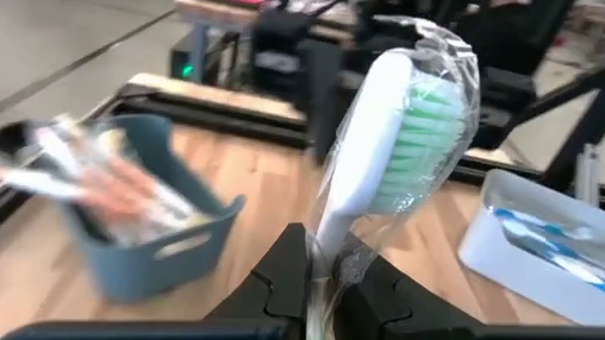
The spot at pixel x=561, y=96 is it farther from camera than the spot at pixel x=82, y=68? Write 1 for yes and 0 for no.
0
How far away does the spot at pixel x=515, y=271 sit from the point where this was shot? I need it in m. Leave out the unit.
0.443
Find how much deeper the spot at pixel x=253, y=48 is than the spot at pixel x=424, y=293 in this image. I need it in m. Leave out the unit.
0.187
How far does the spot at pixel x=599, y=117 lie from the point of view of this shot? I need it in m. Leave out the unit.
0.607
How far does the spot at pixel x=449, y=2 lie from the point of view of this shot? I need it in m. Leave out the unit.
0.229
Roughly how far is the spot at pixel x=515, y=271 from the spot at pixel x=561, y=96 in the actual scene? I need it in m. Leave out the unit.
0.306
